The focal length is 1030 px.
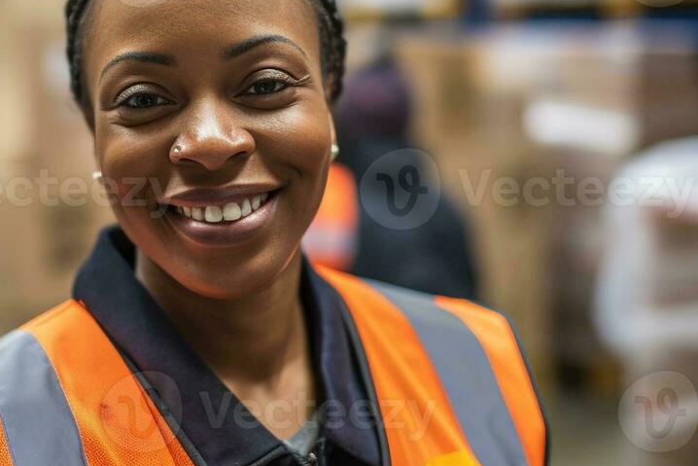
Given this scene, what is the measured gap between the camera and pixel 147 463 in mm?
1071

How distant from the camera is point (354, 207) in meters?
3.17

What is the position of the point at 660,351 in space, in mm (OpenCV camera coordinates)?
(857, 330, 3012)

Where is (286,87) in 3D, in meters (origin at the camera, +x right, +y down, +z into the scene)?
(-0.07, -0.16, 1.16)

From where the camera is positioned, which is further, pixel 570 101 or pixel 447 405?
pixel 570 101

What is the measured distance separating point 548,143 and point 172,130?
4.08 meters

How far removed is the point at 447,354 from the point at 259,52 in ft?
1.67

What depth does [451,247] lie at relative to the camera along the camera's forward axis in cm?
324

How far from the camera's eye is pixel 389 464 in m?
1.22

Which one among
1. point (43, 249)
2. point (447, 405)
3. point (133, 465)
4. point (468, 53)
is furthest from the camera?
point (468, 53)

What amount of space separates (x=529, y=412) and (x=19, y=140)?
2868 mm

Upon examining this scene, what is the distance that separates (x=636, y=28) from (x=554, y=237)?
1.08m

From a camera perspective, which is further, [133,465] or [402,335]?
[402,335]

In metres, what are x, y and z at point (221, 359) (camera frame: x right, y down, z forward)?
(-0.16, 0.15, 1.25)

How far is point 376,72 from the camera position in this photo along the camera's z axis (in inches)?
131

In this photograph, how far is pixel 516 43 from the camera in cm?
498

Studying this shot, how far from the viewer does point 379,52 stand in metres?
3.58

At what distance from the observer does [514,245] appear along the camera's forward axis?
4666mm

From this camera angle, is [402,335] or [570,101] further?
[570,101]

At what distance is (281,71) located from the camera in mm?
1144

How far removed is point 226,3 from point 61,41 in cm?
286

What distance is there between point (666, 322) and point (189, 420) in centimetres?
215

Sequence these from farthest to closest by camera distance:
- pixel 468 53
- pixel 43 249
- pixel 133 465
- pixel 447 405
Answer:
pixel 468 53 → pixel 43 249 → pixel 447 405 → pixel 133 465
